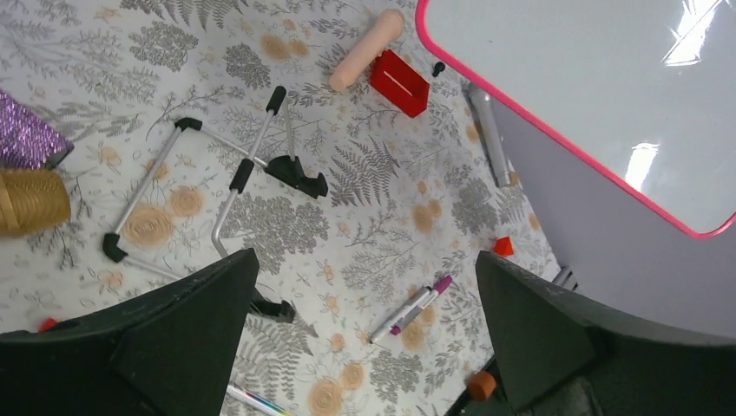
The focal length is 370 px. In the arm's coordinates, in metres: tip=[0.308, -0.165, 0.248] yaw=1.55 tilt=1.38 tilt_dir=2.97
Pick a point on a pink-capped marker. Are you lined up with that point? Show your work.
Pink-capped marker: at (440, 286)
Spot straight below the gripper: (193, 330)
Error right in the picture ≈ 0.319 m
Error up in the picture ≈ 0.093 m
Picture right, in the arm's axes = (cos(yaw), sin(yaw)) = (cos(1.55), sin(1.55)) = (0.021, 1.000)
Picture up, in the arm's axes = (-sin(yaw), cos(yaw)) = (-1.000, 0.021)
Move = error right × picture right + error up × picture up = 0.319 × (0.021, 1.000) + 0.093 × (-1.000, 0.021) = (-0.086, 0.321) m
Target = tip + move = (0.308, -0.165) + (-0.086, 0.321) = (0.222, 0.156) m
Length of the move = √((-0.086)² + 0.321²) = 0.332 m
Lined up (within 0.02 m)? 0.332 ≥ 0.02, so no
